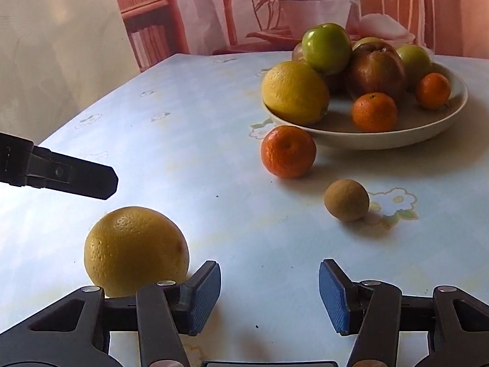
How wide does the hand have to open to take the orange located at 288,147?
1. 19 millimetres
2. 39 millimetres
2

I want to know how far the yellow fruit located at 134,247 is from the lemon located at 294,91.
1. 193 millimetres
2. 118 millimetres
1

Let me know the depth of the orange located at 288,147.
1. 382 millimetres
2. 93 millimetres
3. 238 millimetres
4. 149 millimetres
3

